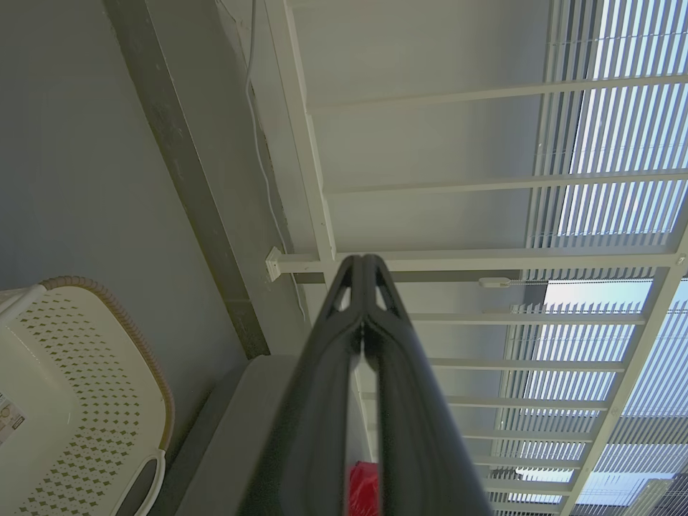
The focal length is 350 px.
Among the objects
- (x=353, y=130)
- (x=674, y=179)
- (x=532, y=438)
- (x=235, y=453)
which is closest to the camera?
(x=235, y=453)

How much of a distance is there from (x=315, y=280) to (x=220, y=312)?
1.342 feet

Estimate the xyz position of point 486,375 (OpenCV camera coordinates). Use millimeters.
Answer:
(481, 396, 1177)

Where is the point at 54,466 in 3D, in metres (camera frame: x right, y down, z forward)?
(-0.374, 0.270, 0.441)

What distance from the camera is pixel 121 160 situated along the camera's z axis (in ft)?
1.910

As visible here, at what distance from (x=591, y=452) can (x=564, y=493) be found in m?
0.336

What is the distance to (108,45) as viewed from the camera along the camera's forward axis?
551 millimetres

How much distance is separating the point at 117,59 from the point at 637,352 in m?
1.381

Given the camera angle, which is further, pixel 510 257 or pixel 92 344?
pixel 510 257

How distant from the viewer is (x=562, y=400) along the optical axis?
113.1 cm

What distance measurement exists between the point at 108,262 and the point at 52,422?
23.5 centimetres

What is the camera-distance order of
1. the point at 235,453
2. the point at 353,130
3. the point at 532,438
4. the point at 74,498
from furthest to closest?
the point at 532,438
the point at 353,130
the point at 235,453
the point at 74,498

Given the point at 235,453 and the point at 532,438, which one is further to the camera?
the point at 532,438

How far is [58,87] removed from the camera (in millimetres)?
472

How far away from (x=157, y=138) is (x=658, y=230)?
1.177m

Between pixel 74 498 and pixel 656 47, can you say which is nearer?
pixel 74 498

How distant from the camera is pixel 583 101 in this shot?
0.726 metres

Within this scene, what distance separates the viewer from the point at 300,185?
107.6cm

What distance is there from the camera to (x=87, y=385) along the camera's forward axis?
482mm

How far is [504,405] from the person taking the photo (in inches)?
46.33

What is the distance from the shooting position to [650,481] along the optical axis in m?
1.435

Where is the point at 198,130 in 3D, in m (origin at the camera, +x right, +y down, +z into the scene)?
(-0.282, -0.250, 0.668)

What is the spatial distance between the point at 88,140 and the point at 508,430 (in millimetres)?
1498
